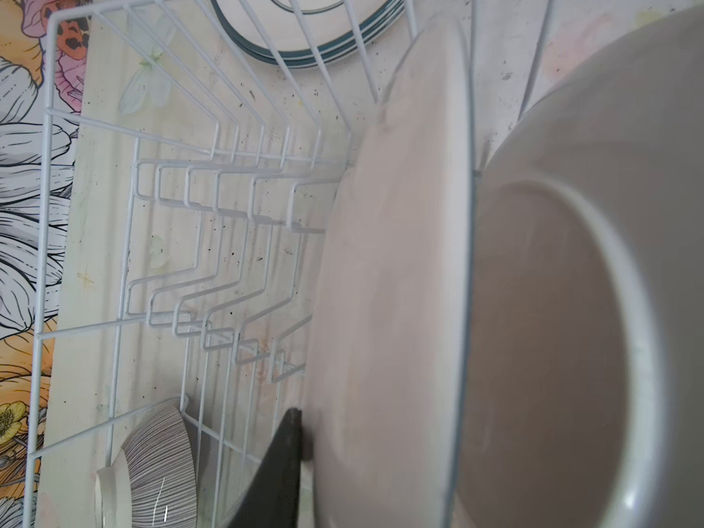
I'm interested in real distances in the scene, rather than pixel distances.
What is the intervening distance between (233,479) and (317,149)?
0.951 feet

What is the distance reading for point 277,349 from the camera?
10.76 inches

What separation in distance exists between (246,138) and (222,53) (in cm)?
7.9

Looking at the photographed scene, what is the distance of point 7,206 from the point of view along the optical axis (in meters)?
0.345

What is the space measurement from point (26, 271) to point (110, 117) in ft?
0.720

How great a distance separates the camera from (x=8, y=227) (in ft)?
1.158

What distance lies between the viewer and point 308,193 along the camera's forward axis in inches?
9.98

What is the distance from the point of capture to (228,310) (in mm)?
292

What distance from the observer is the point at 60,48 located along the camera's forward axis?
346 millimetres

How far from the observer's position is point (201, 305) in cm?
30.5

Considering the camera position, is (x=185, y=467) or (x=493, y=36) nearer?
(x=493, y=36)

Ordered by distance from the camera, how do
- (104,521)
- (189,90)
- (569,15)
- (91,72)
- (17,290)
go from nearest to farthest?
(569,15), (104,521), (189,90), (91,72), (17,290)

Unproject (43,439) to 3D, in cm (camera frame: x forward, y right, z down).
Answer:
(43.3, -43.1, 22.9)

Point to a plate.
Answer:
(383, 317)

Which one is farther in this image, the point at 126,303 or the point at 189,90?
the point at 126,303

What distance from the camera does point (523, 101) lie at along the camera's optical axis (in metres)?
0.194

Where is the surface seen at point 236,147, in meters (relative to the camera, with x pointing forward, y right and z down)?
(0.275, -0.104, -0.098)
